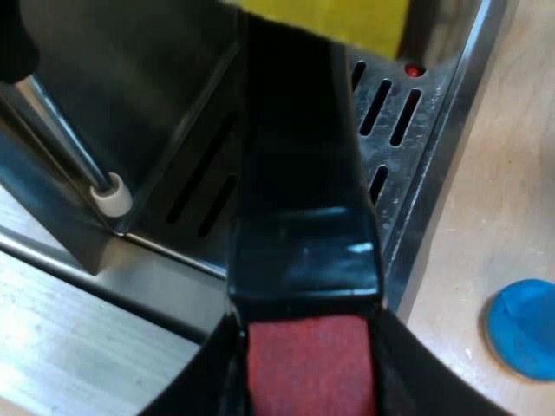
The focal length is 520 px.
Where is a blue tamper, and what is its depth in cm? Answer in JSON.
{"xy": [524, 329], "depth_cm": 25.1}
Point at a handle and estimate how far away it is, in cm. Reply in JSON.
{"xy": [304, 217], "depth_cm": 8.6}
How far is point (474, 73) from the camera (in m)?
0.274
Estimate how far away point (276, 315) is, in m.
0.081
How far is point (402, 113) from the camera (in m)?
0.261
